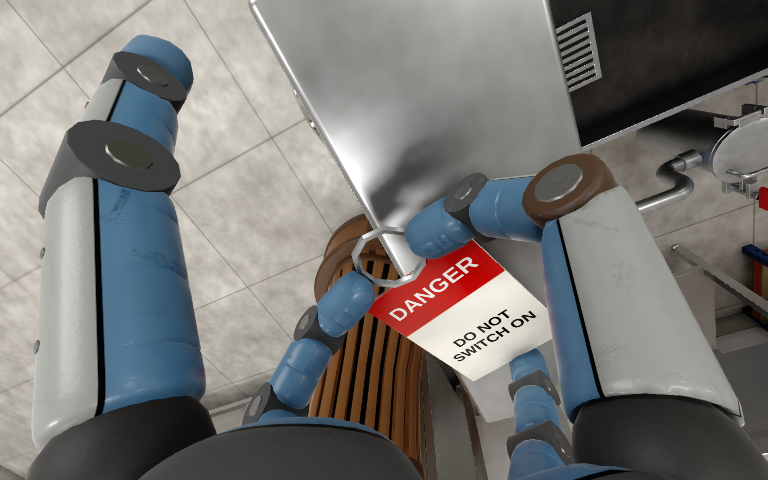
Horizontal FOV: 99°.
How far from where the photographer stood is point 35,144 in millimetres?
1476

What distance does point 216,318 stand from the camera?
6.346 ft

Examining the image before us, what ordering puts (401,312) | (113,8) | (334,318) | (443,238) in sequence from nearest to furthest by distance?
(443,238), (334,318), (401,312), (113,8)

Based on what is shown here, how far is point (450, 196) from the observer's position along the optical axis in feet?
0.430

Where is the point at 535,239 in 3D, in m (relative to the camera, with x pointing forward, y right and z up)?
(0.098, 0.045, 0.000)

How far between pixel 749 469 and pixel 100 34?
1852 mm

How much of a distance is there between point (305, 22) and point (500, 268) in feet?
0.505

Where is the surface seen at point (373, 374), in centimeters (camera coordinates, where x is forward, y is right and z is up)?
(108.8, -3.5, -44.5)

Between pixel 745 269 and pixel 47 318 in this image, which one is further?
pixel 745 269

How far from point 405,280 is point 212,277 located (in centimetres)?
188.8

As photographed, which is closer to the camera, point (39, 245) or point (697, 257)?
point (697, 257)

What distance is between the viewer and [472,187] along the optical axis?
0.401 feet

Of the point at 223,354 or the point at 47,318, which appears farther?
the point at 223,354

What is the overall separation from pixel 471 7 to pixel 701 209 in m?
1.943

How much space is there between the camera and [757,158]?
0.596 m

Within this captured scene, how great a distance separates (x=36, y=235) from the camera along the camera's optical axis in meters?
1.708

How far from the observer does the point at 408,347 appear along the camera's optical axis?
1204 millimetres

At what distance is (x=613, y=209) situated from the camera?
0.239 feet

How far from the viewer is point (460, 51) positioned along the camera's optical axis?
0.161 metres

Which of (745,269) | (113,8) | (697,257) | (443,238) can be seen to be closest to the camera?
(443,238)

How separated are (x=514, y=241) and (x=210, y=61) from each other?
1.495 metres

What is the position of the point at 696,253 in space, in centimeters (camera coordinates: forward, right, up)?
(160.3, 152.4, -6.6)

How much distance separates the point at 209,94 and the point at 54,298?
61.94 inches
